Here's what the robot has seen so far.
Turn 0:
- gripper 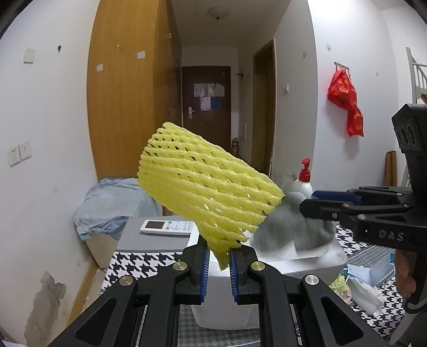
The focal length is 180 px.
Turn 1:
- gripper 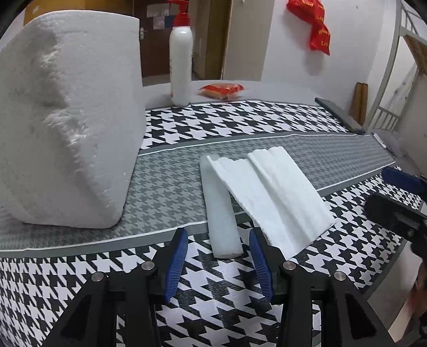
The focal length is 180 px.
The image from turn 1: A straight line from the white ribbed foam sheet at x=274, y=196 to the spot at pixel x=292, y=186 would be 3 cm long.
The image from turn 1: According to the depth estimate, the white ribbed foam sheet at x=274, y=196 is 16 cm from the camera.
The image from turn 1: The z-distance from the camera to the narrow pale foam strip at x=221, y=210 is 15 cm.
